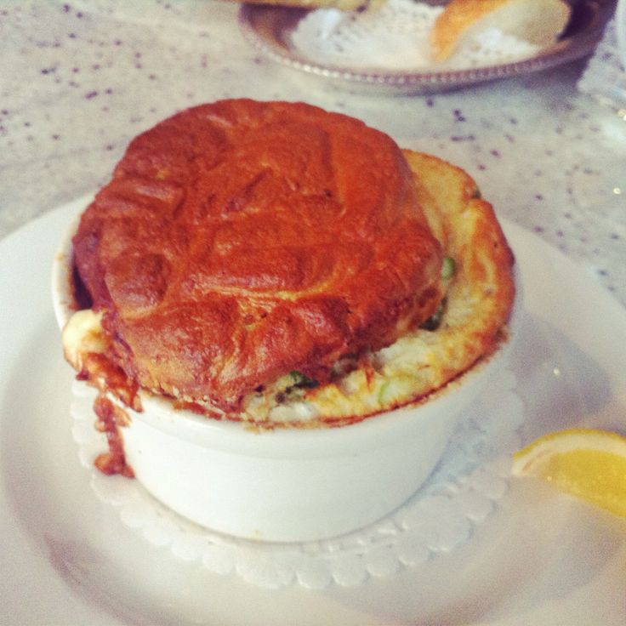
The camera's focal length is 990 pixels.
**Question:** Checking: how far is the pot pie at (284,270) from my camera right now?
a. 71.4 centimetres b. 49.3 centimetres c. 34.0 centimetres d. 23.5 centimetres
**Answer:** d

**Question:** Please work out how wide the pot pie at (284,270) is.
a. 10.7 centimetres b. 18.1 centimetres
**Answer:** a

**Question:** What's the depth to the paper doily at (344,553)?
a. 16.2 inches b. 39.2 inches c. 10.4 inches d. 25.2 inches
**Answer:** c

